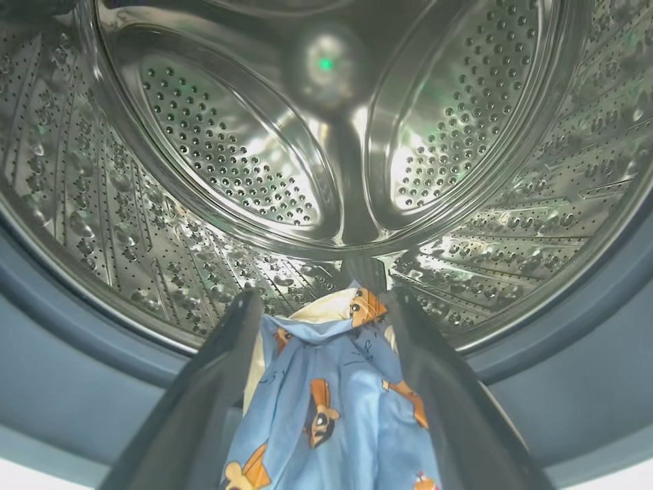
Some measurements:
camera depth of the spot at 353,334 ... 9 inches
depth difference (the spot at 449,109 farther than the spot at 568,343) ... 9 inches
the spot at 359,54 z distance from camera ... 14 inches
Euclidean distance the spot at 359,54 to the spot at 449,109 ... 5 inches
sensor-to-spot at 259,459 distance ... 7 inches
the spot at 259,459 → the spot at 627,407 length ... 6 inches
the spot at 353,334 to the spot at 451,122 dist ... 11 inches
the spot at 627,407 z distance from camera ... 5 inches
